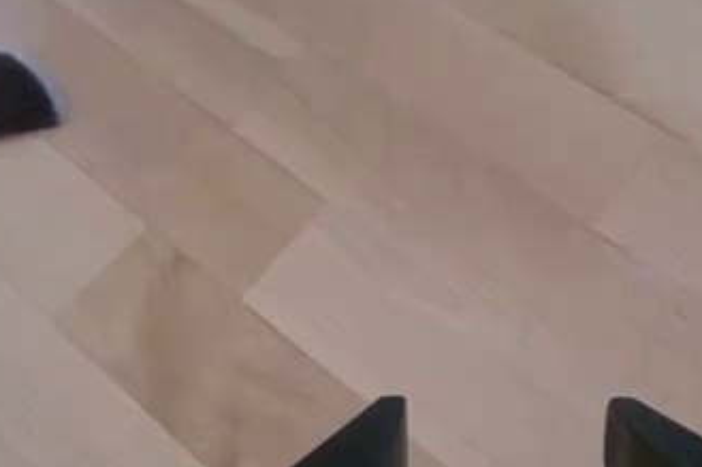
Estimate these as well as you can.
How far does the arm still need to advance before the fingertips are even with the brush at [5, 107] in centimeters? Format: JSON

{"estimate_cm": 19.0}

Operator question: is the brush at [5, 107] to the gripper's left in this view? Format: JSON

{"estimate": true}

